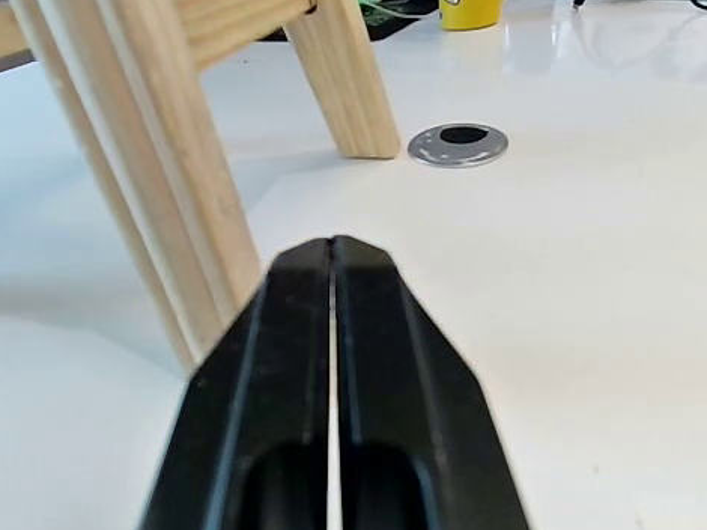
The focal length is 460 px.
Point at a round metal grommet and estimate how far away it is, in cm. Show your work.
Location: (452, 145)
Opposite edges: (409, 145), (507, 145)
Size in pixels = 507 - 409 = 98 px
Real size ≈ 5.7 cm
Depth = focal length * real size / size in pixels = 460 * 5.7 / 98 = 26.8 cm
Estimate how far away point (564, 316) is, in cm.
16.2
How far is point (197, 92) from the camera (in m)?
0.127
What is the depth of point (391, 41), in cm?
53.7
